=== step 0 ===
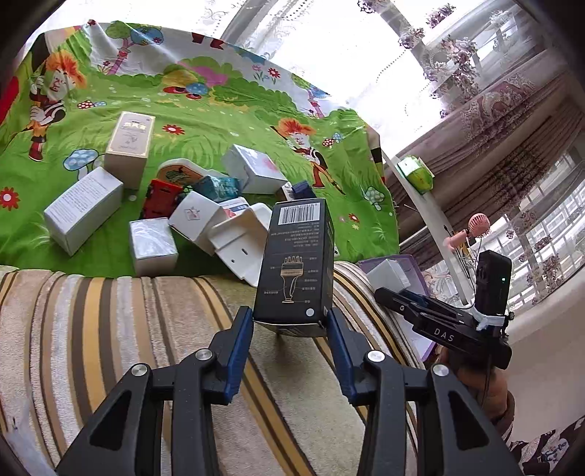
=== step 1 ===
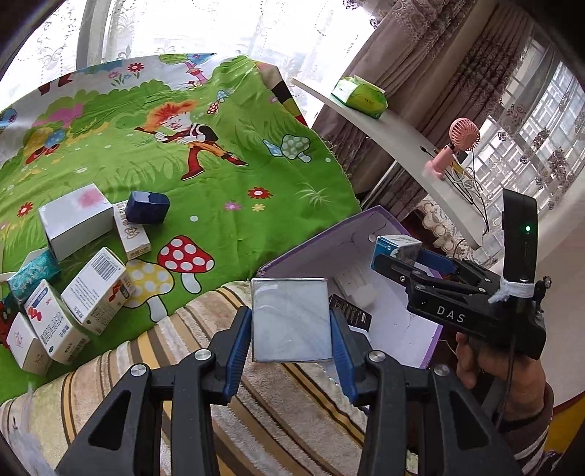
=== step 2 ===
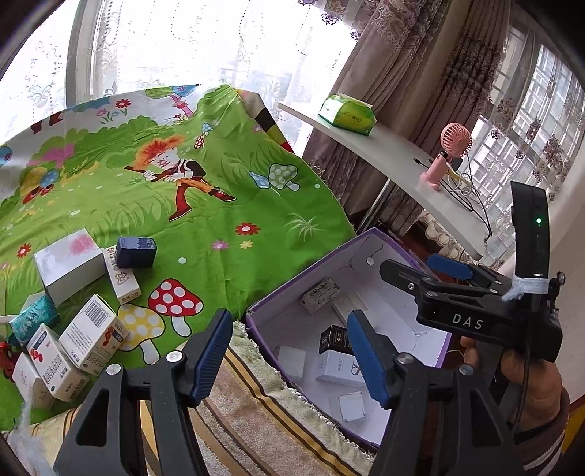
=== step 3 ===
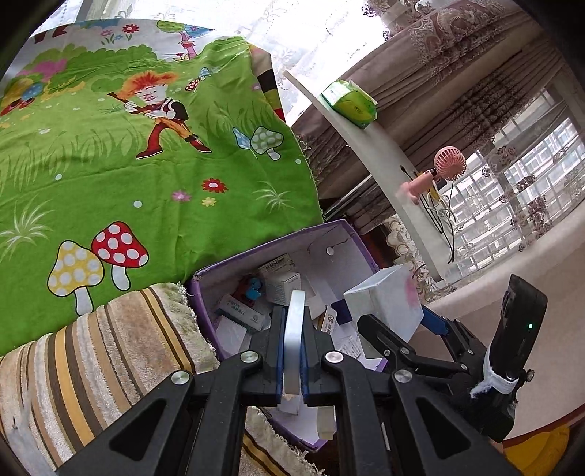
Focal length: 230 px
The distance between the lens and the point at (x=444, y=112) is 88 centimeters.
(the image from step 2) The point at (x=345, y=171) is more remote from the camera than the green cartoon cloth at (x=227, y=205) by 77 centimeters.
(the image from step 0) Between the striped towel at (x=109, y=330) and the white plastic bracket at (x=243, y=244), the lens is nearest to the striped towel.
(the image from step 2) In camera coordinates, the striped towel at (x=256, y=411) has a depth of 13 centimeters.
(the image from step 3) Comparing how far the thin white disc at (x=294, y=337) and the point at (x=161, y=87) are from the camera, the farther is the point at (x=161, y=87).
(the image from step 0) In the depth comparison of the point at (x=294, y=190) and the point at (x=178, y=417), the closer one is the point at (x=178, y=417).
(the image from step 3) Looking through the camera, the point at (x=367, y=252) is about 40 centimeters away.
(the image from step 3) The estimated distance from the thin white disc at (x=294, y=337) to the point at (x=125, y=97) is 46 centimeters.
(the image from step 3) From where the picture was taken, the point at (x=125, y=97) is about 25 centimeters away.
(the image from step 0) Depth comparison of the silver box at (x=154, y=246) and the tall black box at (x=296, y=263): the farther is the silver box.
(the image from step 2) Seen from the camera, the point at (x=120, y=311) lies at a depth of 19 centimeters.
